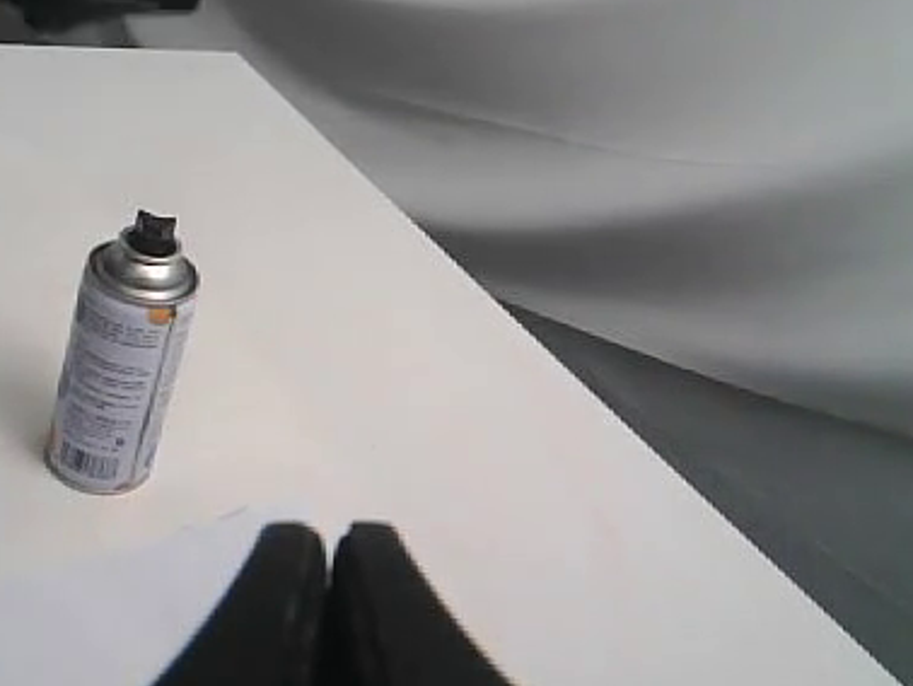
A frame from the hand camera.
**How much jaw opening does the spray can require?**
About 5.4 cm

**What's the camera depth reading for the spray can?**
About 57.1 cm

